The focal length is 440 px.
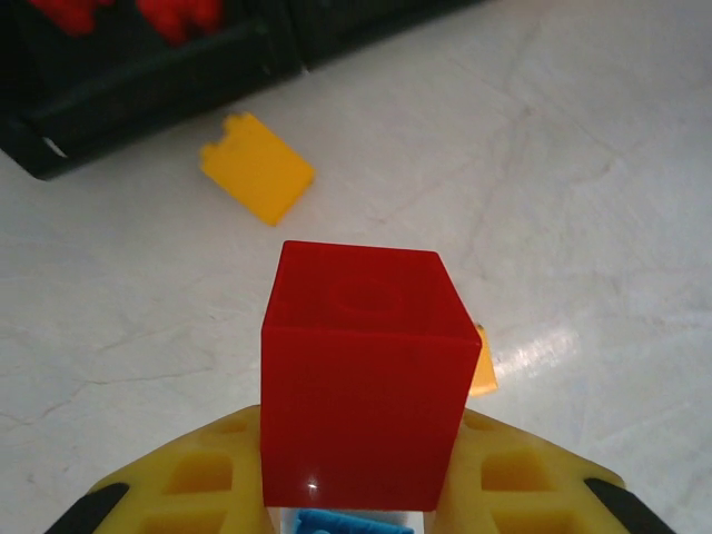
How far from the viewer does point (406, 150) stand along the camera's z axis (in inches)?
8.75

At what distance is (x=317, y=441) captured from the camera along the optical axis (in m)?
0.068

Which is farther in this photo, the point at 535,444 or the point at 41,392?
the point at 41,392

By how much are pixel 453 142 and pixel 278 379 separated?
19.1cm

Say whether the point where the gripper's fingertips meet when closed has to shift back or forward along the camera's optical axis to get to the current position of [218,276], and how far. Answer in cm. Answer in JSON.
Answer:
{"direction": "forward", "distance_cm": 12.4}

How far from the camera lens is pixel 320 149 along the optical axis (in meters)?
0.218

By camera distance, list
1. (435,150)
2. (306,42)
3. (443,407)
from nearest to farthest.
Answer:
1. (443,407)
2. (306,42)
3. (435,150)

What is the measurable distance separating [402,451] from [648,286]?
0.771 ft

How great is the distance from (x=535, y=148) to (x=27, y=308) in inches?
10.53

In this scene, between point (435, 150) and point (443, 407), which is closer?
point (443, 407)

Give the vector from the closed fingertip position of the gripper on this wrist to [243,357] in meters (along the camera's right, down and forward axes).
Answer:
(-0.055, 0.010, 0.128)

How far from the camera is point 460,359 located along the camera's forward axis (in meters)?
0.063

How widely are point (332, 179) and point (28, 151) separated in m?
0.126

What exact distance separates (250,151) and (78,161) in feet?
0.226

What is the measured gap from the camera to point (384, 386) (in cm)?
6.5

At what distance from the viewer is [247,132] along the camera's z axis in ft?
0.600

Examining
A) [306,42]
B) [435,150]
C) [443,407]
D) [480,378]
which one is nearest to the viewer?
[443,407]

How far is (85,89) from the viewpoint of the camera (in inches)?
6.35

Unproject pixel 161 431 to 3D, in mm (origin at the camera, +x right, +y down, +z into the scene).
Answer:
(-95, 82, 219)

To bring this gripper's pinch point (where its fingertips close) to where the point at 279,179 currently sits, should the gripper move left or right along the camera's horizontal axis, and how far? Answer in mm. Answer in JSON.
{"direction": "left", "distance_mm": 30}

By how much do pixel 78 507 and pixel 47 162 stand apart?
0.158 m

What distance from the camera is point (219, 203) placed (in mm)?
214

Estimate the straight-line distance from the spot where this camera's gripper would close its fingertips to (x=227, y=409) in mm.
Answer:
148

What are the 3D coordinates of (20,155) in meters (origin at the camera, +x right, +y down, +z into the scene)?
(-0.125, -0.043, 0.164)

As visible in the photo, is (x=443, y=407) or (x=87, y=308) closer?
(x=443, y=407)

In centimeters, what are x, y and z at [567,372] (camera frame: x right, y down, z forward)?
(12.1, 5.8, 24.1)

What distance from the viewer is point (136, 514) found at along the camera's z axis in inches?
2.17
